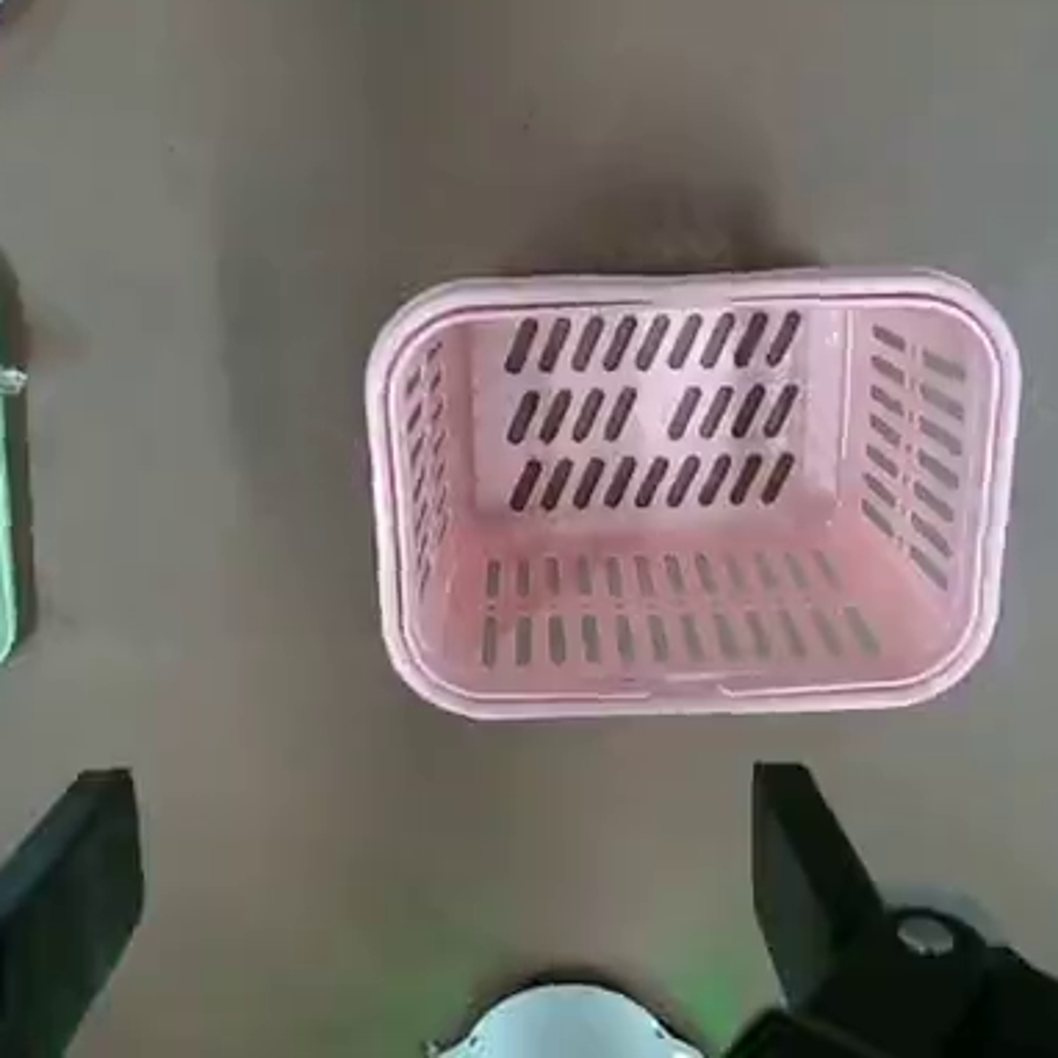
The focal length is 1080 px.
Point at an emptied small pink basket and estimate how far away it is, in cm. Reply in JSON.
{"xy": [666, 491], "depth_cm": 61.9}
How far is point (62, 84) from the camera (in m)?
0.567
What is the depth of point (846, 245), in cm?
58.0
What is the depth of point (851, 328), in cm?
58.9
